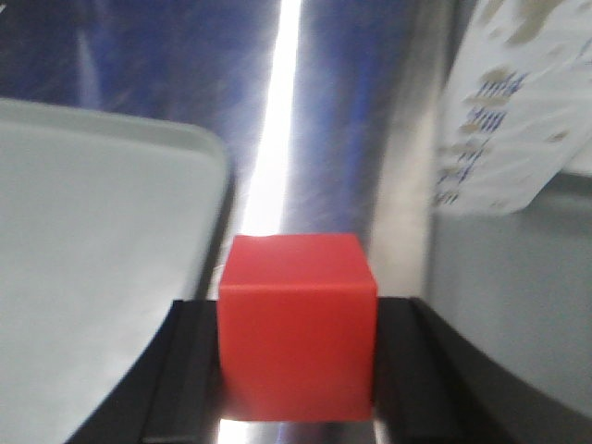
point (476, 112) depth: 79.2 cm
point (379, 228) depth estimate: 27.5 cm
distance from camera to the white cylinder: no white cylinder in this image
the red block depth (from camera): 10.0 cm
